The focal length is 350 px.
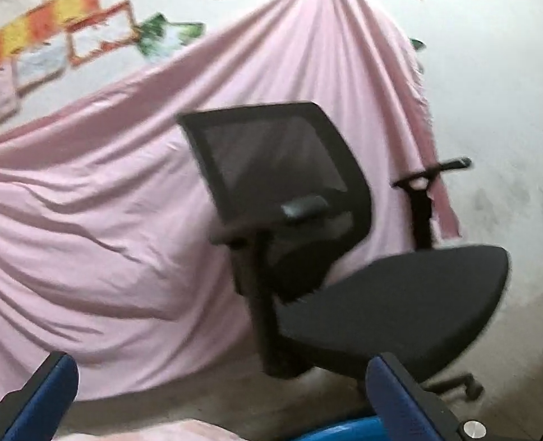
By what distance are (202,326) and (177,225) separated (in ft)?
1.062

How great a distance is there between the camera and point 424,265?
70.0cm

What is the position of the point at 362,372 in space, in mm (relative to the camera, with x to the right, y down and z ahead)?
(129, 198, 421)

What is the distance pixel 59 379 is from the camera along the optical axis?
0.080m

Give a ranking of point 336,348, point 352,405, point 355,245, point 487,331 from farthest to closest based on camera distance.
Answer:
point 487,331 → point 352,405 → point 355,245 → point 336,348

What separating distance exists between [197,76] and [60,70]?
0.547 meters

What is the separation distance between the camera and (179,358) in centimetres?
101.3

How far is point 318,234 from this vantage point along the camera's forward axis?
88.3 cm

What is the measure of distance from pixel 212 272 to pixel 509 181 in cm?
125.1

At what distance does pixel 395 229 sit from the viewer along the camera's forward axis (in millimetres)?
1118

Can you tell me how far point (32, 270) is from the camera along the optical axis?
95.1 centimetres

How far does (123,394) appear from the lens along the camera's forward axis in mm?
981

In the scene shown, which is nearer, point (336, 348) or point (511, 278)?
point (336, 348)

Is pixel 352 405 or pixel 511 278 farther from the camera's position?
pixel 511 278

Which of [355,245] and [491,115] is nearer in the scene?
[355,245]

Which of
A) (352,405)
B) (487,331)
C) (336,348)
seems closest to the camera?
(336,348)

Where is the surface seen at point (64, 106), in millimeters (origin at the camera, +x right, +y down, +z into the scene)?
(-682, -409, 978)

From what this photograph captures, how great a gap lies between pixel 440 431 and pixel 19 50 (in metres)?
1.608

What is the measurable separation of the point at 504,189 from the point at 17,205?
1.861m

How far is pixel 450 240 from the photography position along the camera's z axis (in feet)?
3.428

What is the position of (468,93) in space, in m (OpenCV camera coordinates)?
(0.818, -0.524, 1.175)

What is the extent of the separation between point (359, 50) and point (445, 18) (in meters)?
0.550

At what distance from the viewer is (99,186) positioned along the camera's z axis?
100.2 cm
